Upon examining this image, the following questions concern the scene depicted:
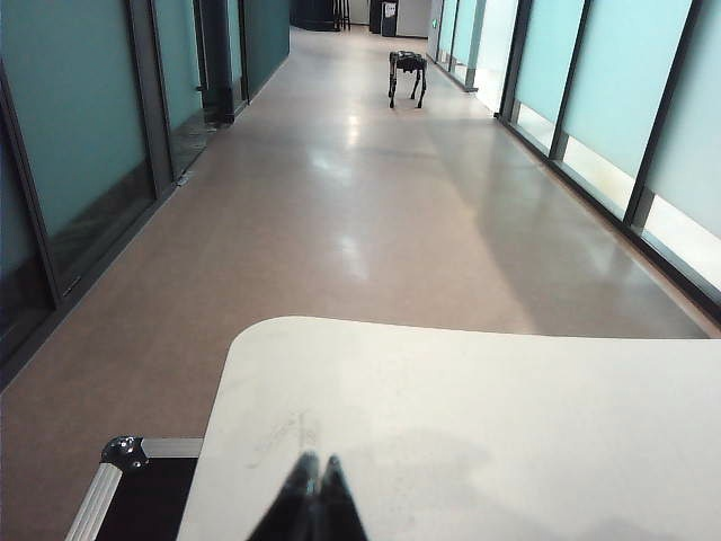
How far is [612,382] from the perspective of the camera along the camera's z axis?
0.37m

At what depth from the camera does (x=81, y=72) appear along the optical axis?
6.414 ft

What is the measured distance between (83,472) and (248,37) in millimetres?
4331

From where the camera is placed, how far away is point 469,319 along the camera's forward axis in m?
1.81

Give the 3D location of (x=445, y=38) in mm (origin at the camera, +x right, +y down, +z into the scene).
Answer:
(903, -2789, 6147)

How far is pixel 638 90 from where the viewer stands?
2.51 meters

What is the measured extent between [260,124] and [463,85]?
8.565 feet

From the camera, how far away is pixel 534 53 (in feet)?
12.21

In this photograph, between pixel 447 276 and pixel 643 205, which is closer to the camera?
pixel 447 276

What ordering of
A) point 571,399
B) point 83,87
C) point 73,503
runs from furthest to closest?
1. point 83,87
2. point 73,503
3. point 571,399

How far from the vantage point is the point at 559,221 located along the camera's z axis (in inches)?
105.42

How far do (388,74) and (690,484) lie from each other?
6.01 metres

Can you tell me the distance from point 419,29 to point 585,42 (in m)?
4.62

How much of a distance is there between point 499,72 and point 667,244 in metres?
2.85

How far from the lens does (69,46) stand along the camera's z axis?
186.5 cm

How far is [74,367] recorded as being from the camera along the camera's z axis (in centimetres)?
147.3

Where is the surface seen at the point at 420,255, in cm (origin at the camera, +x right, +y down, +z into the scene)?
(22.3, -7.3, 224.0)

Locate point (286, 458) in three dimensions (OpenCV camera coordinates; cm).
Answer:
(-4.8, 10.6, 29.3)

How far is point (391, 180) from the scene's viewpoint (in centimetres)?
308.3

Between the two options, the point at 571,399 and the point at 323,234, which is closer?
the point at 571,399

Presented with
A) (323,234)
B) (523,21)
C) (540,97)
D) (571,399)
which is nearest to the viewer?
(571,399)

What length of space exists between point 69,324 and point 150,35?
1703mm

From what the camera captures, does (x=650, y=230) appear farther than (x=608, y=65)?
No
